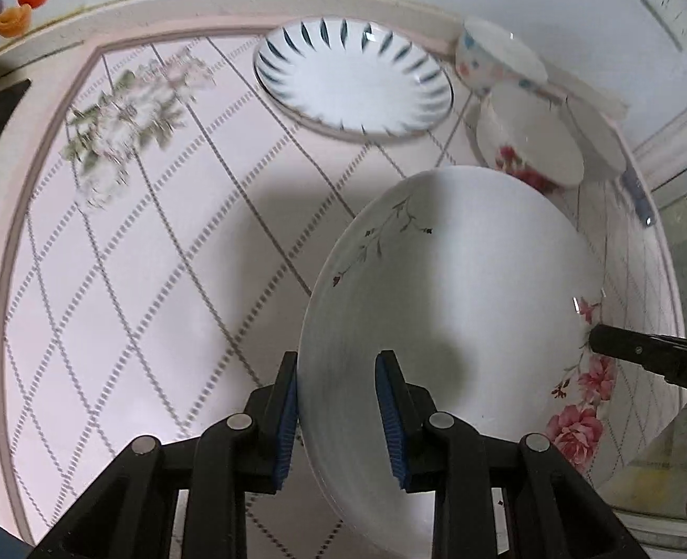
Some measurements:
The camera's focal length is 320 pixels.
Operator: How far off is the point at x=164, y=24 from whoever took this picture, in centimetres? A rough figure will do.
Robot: Close to 25 centimetres.
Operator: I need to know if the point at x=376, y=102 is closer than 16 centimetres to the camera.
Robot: no
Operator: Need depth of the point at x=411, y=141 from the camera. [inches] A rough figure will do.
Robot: Roughly 10 inches.
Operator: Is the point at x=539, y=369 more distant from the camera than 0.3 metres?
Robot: no
